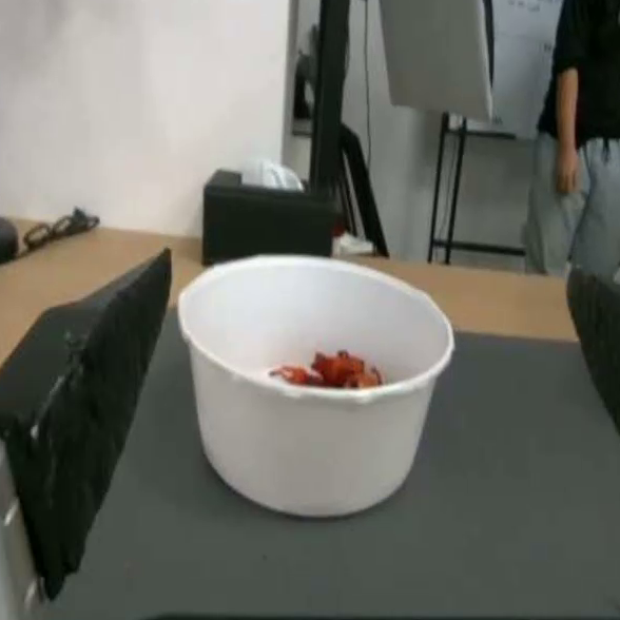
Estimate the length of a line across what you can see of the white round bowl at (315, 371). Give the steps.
True size ≈ 22.0 cm
Endpoints: (315, 258), (315, 516)
Size in the image = 516 - 258 = 258 px
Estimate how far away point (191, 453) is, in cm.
42.7
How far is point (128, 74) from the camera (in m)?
0.832
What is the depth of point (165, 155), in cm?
86.4
